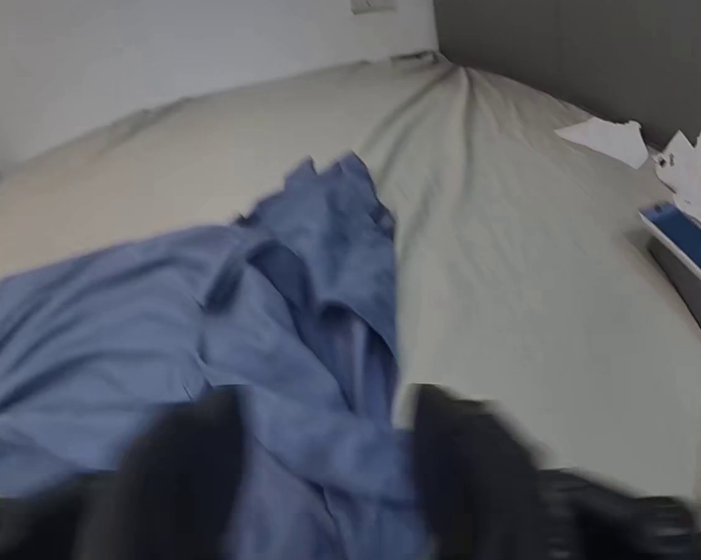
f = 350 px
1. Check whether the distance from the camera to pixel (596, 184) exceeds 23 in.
No.
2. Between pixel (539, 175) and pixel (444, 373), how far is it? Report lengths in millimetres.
345 mm.
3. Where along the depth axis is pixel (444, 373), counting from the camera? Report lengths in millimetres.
263 mm.
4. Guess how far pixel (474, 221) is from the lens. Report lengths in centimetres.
39.1 cm.
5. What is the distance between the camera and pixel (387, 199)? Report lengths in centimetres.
44.7 cm.
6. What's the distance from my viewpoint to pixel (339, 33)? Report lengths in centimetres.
112.7 cm.
